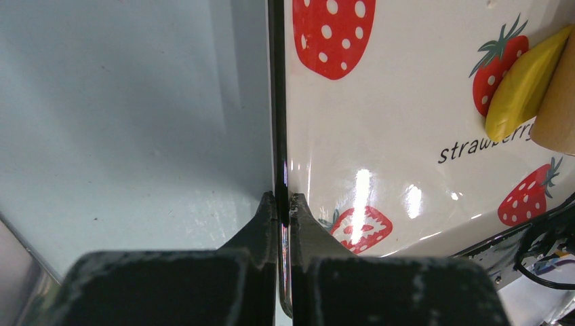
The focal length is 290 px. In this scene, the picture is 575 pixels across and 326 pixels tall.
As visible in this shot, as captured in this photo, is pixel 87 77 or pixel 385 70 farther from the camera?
pixel 385 70

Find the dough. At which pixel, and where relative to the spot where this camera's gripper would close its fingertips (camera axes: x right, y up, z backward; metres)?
(522, 89), offset (0.144, 0.064, -0.027)

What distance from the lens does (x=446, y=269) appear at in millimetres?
34

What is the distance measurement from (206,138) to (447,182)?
0.580 feet

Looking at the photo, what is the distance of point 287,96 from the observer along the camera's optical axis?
12.4cm

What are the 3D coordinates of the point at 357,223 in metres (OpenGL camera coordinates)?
(0.044, -0.038, -0.187)

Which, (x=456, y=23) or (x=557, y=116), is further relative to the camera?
(x=557, y=116)

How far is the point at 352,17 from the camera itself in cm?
11.9

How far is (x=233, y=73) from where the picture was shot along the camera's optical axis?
0.360ft

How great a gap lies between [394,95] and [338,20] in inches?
2.08

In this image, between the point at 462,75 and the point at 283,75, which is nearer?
the point at 283,75

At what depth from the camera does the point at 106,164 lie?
0.108 m

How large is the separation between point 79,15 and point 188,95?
1.49 inches

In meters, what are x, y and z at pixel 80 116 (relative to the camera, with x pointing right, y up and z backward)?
(-0.070, 0.016, -0.097)

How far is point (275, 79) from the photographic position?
117 millimetres

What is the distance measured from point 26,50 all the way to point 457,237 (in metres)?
0.303

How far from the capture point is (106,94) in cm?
9.7

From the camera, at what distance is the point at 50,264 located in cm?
11.7
